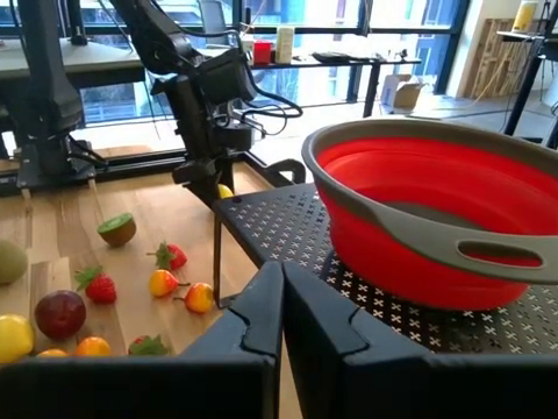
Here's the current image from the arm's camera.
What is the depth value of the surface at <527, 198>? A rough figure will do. Somewhere near 30 cm.
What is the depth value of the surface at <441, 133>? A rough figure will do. Somewhere near 35 cm.
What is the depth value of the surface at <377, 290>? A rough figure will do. Somewhere near 27 cm.
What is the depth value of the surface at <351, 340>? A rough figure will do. Somewhere near 6 cm.
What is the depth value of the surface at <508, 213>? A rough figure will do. Somewhere near 31 cm.
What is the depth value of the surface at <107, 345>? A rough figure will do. Somewhere near 34 cm.
